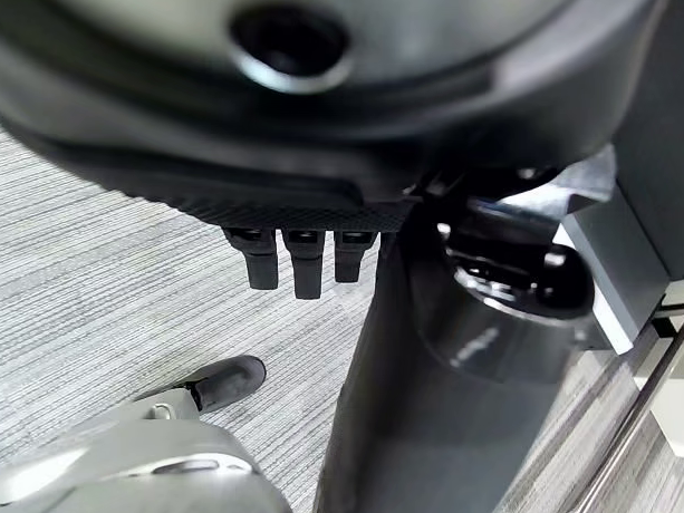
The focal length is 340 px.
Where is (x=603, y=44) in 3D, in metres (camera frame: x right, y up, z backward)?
(0.035, 0.029, -0.045)

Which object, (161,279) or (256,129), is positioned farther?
(161,279)

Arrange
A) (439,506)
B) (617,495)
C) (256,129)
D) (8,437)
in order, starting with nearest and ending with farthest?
1. (256,129)
2. (439,506)
3. (8,437)
4. (617,495)

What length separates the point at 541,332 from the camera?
0.194 feet

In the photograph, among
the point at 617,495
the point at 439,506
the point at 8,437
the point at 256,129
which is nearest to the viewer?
the point at 256,129

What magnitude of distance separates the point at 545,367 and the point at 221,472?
16.2 centimetres

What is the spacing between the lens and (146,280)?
0.58 m

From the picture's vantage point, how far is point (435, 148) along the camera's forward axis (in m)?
0.06

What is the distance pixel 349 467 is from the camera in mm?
89

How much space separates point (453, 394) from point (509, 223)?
0.04 metres

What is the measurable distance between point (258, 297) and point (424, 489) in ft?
1.91

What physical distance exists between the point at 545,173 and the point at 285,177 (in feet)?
0.16

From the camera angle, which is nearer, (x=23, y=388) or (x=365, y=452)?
(x=365, y=452)

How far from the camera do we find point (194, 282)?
0.60m

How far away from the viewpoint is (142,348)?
1.851 ft

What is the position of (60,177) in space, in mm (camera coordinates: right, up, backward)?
(-455, 126, -578)

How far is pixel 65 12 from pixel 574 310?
3.40 inches

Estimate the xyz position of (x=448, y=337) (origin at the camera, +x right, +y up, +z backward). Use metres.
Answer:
(0.021, -0.016, -0.064)

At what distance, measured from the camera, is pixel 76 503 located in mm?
120

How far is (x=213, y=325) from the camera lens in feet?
1.97

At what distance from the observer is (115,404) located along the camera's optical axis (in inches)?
21.29

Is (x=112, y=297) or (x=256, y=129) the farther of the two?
(x=112, y=297)
